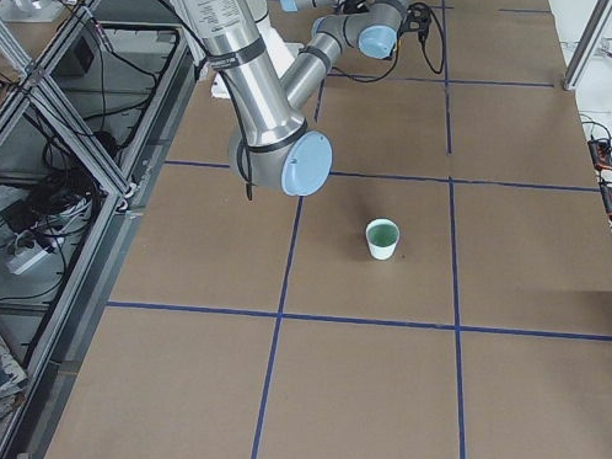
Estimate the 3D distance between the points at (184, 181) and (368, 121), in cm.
54.6
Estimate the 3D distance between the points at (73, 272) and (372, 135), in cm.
142.3
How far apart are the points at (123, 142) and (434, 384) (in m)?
1.980
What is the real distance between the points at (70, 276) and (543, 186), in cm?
184.0
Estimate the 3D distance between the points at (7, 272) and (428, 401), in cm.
185.7
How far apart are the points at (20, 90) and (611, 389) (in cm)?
188.2
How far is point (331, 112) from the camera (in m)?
1.384
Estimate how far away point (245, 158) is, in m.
0.832
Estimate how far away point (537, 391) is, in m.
0.931
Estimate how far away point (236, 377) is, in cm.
94.9
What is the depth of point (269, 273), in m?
1.082
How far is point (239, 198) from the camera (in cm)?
120.0
